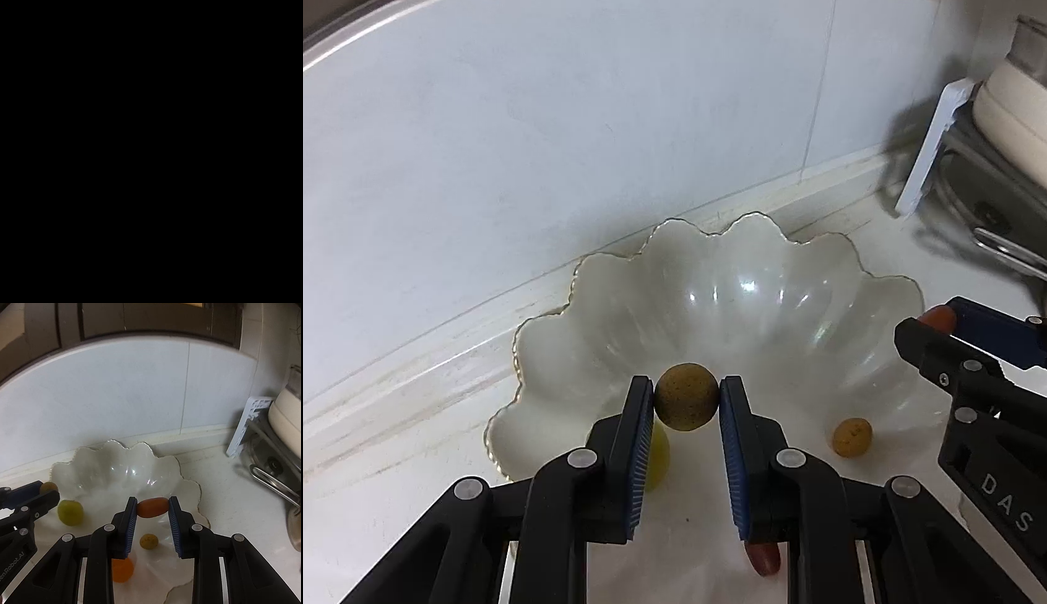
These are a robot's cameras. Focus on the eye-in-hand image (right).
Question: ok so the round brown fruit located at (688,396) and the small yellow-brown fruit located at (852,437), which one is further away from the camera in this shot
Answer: small yellow-brown fruit

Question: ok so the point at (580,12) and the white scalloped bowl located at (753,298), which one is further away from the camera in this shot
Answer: white scalloped bowl located at (753,298)

